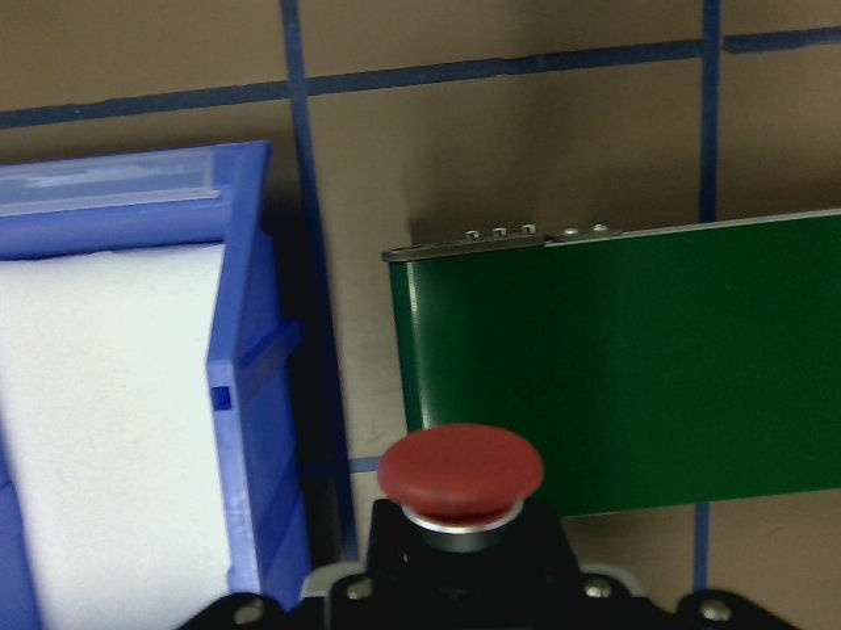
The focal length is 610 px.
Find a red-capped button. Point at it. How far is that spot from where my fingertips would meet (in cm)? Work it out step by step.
Where the fingertips would meet: pixel (471, 535), depth: about 16.0 cm
Red-capped button: pixel (456, 473), depth: about 14.8 cm
Forward = object depth - fingertip depth = 14.8 - 16.0 = -1.2 cm
Right of the fingertips: about -0.4 cm
Down from the fingertips: about -2.0 cm
Total distance = sqrt(forward^2 + right^2 + down^2) = sqrt((-1.2)^2 + (-0.4)^2 + (-2.0)^2) = 2.4 cm
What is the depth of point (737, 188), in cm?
36.3
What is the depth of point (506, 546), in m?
0.136
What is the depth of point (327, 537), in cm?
40.7
